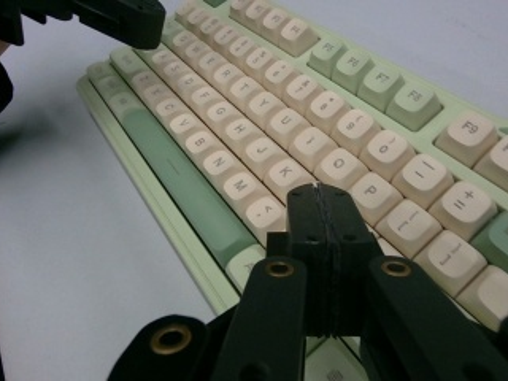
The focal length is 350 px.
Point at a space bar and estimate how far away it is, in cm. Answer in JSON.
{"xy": [226, 235], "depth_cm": 14.4}
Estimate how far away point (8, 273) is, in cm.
18.9
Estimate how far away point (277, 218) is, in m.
0.142
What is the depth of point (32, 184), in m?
0.225
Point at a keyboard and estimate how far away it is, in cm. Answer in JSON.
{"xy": [250, 111], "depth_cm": 18.2}
